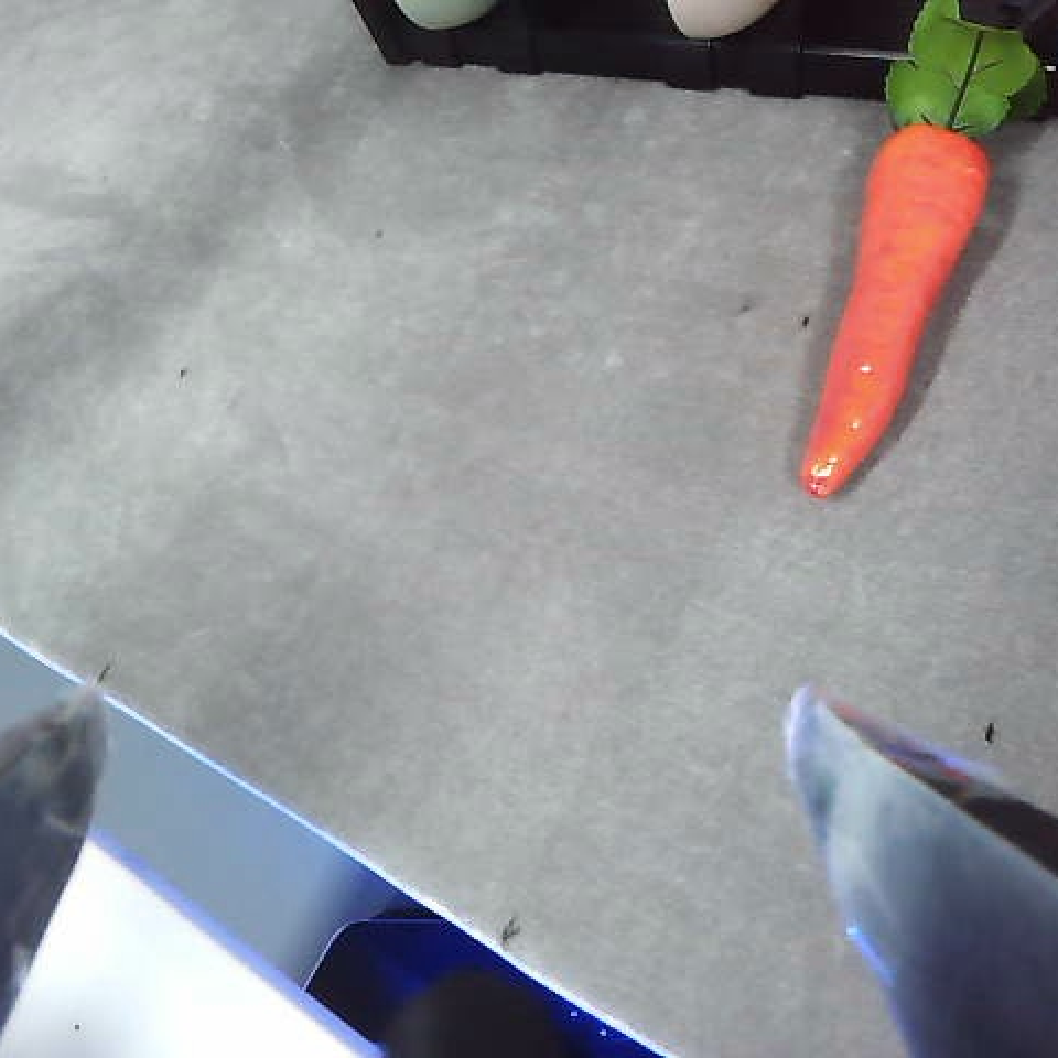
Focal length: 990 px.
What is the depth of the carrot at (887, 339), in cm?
35.1
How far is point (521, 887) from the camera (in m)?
0.336
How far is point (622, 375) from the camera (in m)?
0.406
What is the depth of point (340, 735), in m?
0.387
